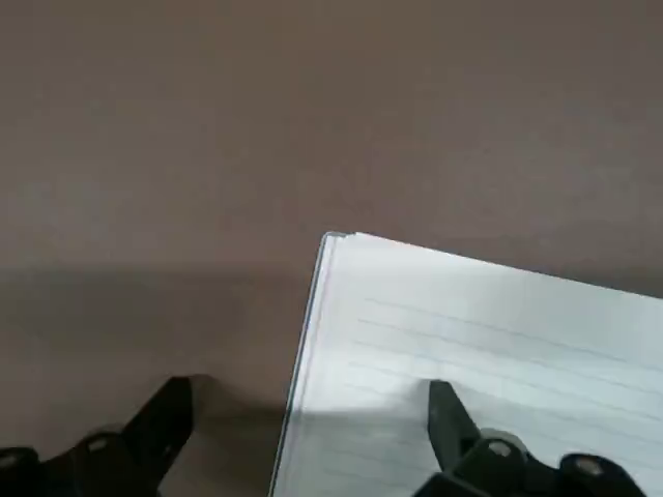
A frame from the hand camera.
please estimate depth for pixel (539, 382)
14.0 cm.
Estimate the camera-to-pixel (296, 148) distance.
15.0 cm.
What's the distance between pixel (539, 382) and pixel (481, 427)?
2.6 cm.
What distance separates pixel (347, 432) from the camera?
14.5 cm.
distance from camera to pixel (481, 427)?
14.1 cm.
